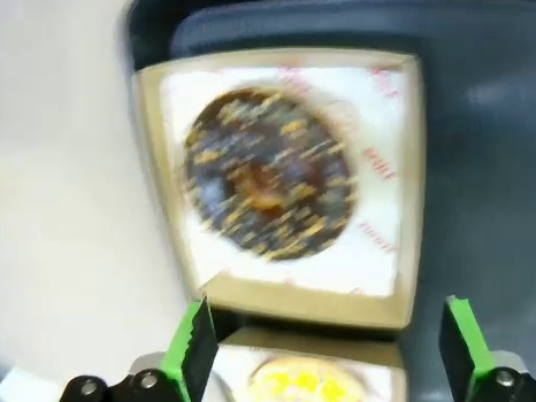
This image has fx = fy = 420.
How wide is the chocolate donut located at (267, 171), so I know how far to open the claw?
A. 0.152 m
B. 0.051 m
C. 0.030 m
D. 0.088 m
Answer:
D.
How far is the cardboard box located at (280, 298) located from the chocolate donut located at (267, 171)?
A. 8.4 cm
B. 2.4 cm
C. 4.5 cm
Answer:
A.
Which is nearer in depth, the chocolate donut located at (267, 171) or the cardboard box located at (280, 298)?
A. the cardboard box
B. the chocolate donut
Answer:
B.
